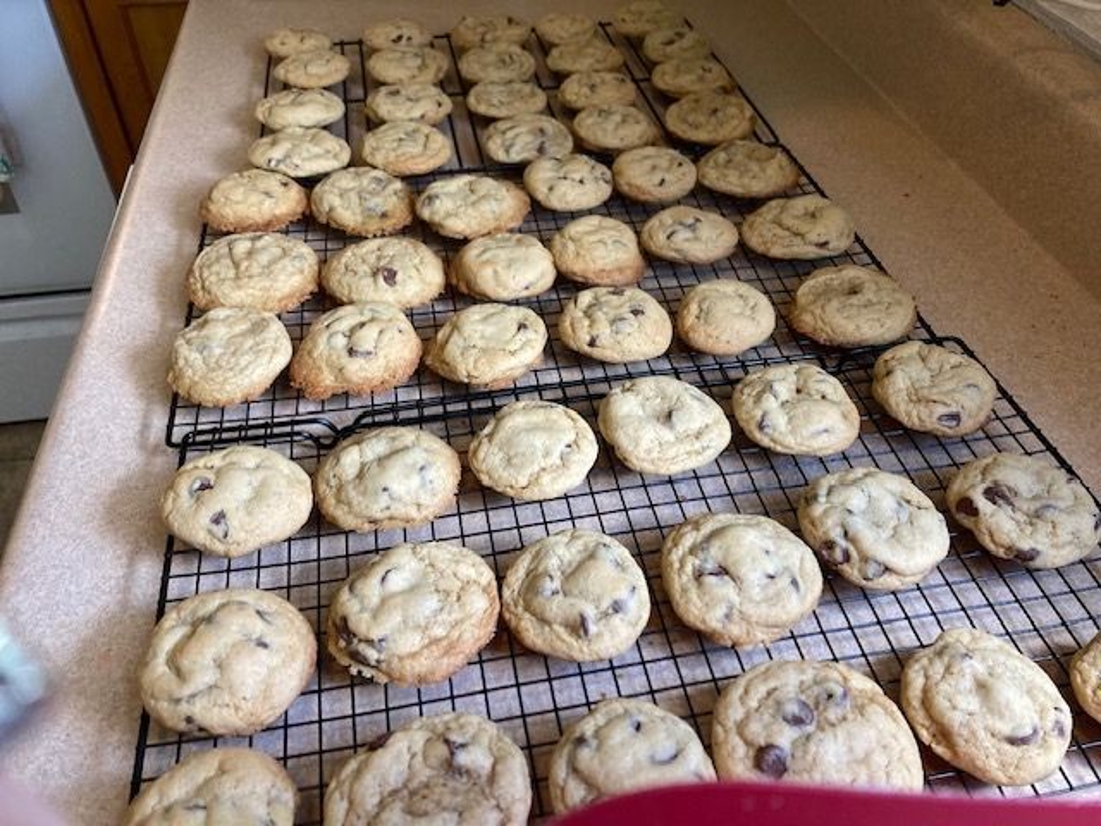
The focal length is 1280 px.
Q: Is it the chocolate chip cookie at (812,728) or the point at (119,427) that's closer to the camera?
A: chocolate chip cookie at (812,728)
Q: Which is further off, the point at (516,630) or the point at (861,455)?
A: point at (861,455)
Q: If you measured straight from the chocolate chip cookie at (812,728) to the point at (119,427) with a ruler, what would you get, in centimetres? Digits only.
A: 32.6
Q: Next, the distance between the point at (315,513) and the point at (516,630). Use centimetres. Digits only.
A: 10.9
Q: Is the point at (315,513) less than 100 cm away from where the picture was taken? (yes/no)
A: Yes.
